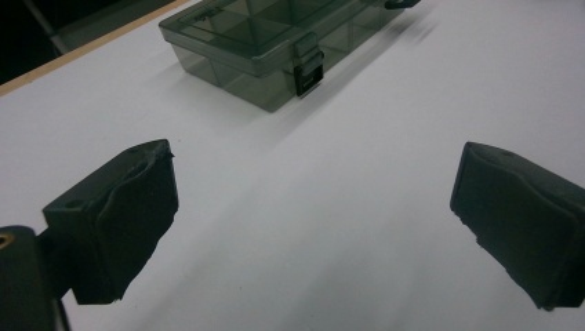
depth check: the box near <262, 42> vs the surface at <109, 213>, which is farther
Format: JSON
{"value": "box near <262, 42>"}
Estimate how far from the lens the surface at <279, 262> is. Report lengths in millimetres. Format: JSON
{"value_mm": 143}
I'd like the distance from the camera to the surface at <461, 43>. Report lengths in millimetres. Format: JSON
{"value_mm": 245}
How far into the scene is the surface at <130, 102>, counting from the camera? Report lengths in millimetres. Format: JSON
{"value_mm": 269}
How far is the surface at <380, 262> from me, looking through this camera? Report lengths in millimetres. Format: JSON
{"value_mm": 136}
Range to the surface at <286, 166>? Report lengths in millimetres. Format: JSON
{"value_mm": 185}
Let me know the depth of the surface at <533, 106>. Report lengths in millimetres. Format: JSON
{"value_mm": 185}
